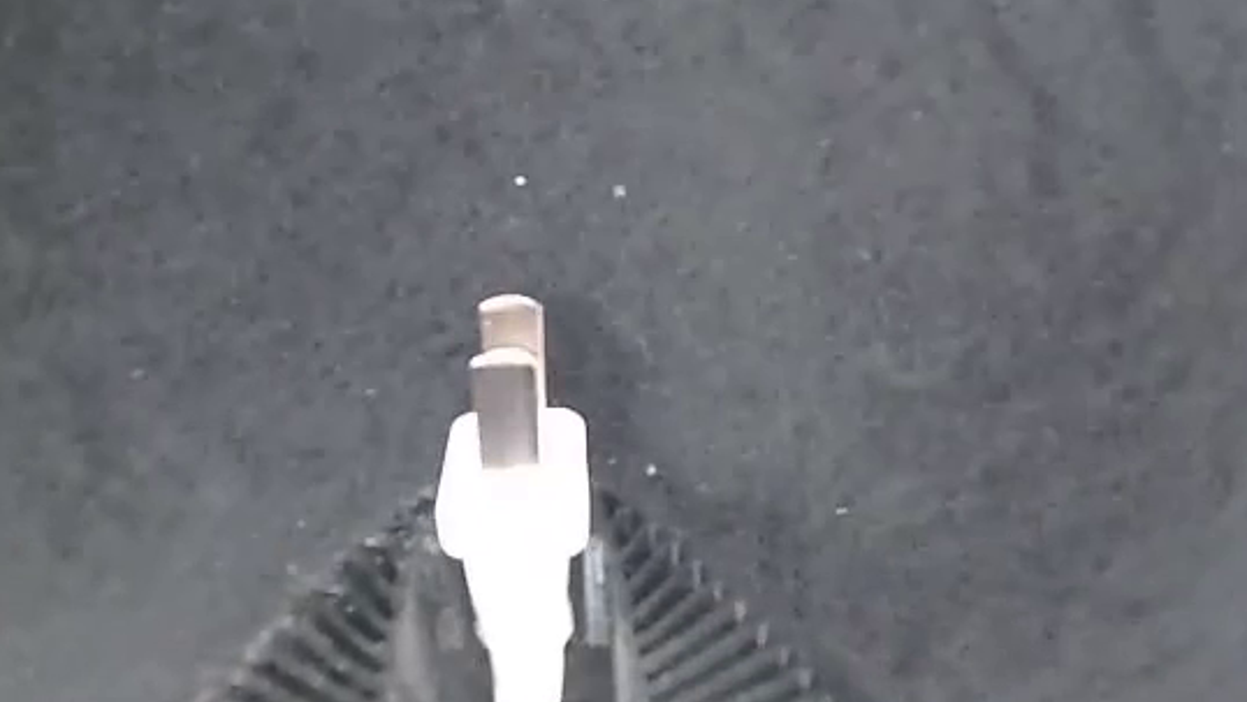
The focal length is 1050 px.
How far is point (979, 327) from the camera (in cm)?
12.8
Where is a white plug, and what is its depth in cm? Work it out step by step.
Position in the image: (518, 527)
Edge pixels: (436, 531), (587, 531)
Apparent size = 587 - 436 = 151 px
Physical size ≈ 1.6 cm
Depth = focal length · physical size / apparent size = 1050 · 1.6 / 151 = 11.1 cm
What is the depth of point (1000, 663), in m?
0.14
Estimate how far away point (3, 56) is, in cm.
10.8
